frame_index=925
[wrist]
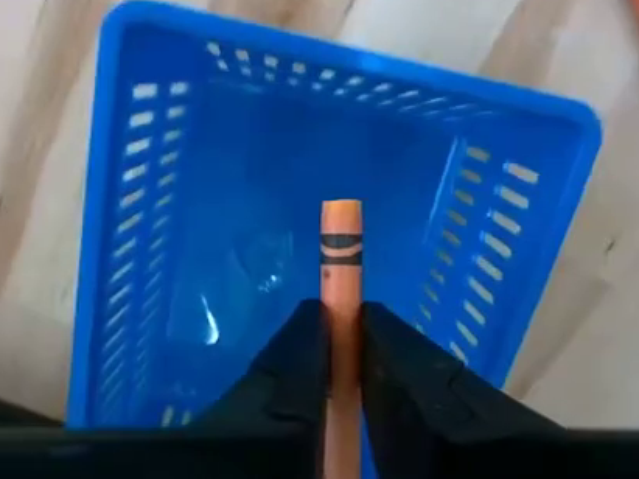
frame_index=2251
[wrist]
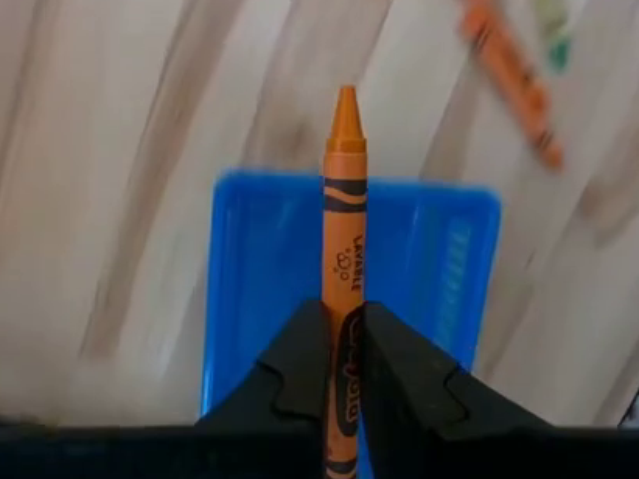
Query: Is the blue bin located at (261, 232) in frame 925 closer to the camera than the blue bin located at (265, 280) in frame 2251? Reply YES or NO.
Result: YES
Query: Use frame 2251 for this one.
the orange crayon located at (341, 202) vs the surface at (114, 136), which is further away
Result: the surface at (114, 136)
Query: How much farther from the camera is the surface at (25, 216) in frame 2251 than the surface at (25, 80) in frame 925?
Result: 6.7 cm
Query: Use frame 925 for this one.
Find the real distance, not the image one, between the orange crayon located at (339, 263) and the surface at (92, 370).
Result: about 8.1 cm
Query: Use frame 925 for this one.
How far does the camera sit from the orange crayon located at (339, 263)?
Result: about 9.8 cm
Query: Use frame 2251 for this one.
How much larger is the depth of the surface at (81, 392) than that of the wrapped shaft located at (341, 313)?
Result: about 15.7 cm
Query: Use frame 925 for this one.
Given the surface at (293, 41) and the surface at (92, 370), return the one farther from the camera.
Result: the surface at (92, 370)
